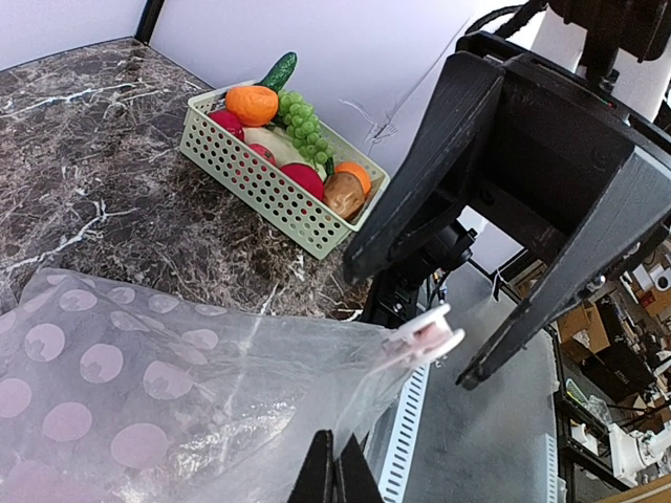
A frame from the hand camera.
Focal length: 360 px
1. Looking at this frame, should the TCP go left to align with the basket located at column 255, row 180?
yep
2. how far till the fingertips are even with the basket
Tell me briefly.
Still 15.6 in.
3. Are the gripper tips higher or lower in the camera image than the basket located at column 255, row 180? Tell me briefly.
In the camera image, the gripper tips appear lower than the basket located at column 255, row 180.
